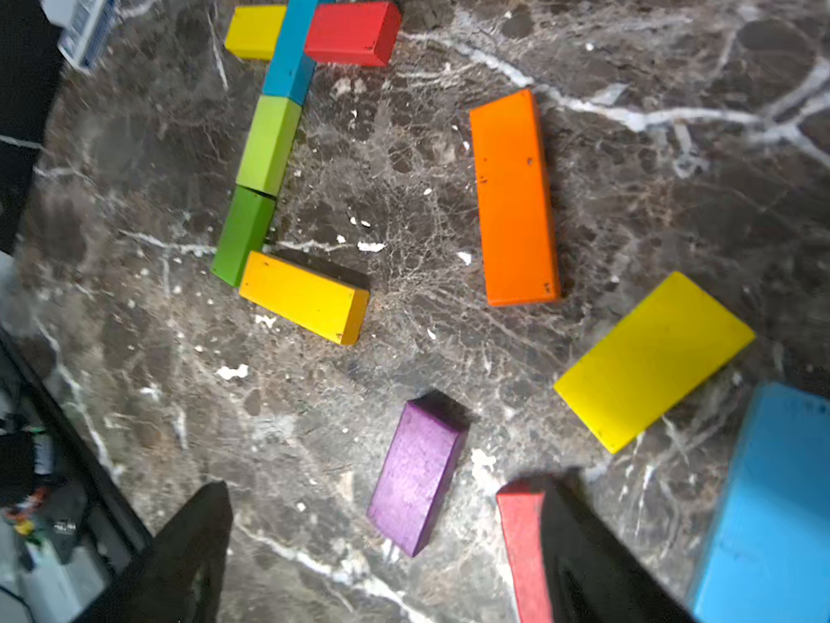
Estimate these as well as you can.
In the photo, does the purple block appear to the left of the hand? Answer in JSON.
Answer:
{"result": false}
How far does the hand need to go straight ahead to be even with the purple block? Answer in centimeters. Answer in JSON.
Answer:
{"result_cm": 7.1}
